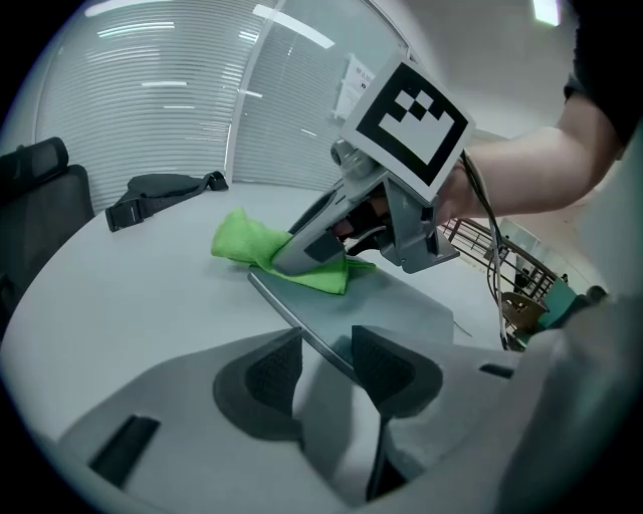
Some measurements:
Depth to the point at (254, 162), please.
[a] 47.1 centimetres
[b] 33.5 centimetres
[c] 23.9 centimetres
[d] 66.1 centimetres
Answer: [d] 66.1 centimetres
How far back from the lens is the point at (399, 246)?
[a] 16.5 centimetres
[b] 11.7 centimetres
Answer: [b] 11.7 centimetres
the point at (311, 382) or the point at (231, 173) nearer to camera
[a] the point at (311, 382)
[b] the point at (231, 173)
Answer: [a] the point at (311, 382)
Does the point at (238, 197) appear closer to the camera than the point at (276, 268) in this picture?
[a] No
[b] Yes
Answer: [a] No
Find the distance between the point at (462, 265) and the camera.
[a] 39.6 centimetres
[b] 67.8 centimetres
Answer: [a] 39.6 centimetres
